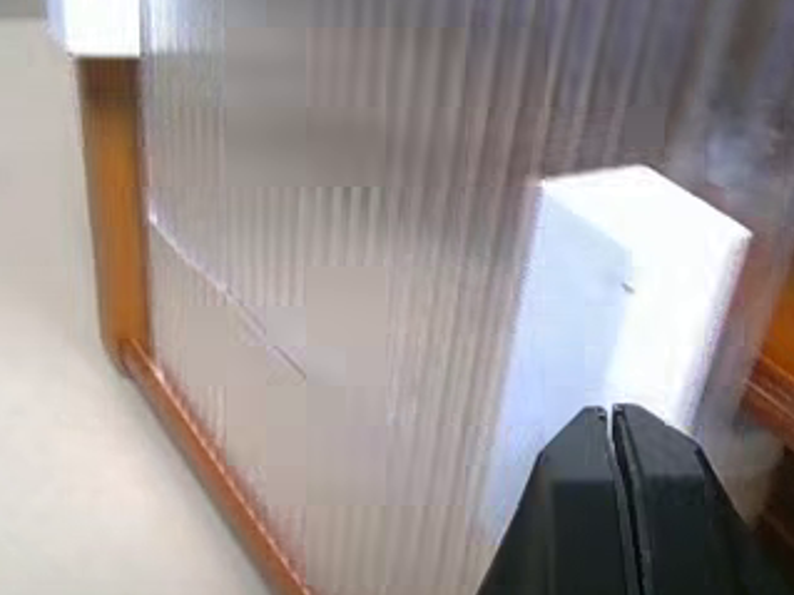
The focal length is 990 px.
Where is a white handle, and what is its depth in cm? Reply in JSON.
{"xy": [606, 299], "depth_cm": 10.3}
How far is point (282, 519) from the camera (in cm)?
28.1
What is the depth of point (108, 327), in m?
0.343
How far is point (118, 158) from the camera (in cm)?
30.1
